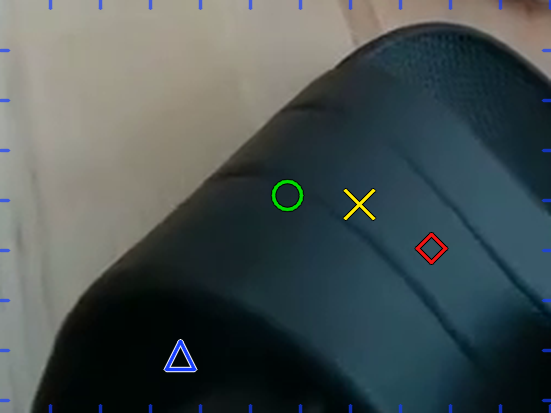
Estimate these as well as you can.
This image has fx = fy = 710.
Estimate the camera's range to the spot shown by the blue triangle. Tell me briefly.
85 mm from the camera.
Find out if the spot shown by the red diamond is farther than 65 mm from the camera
yes
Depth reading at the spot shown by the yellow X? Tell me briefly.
About 88 mm.
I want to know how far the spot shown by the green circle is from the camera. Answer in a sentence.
I'd estimate 88 mm.
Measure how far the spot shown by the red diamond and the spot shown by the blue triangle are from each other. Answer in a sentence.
It comes to 32 mm.
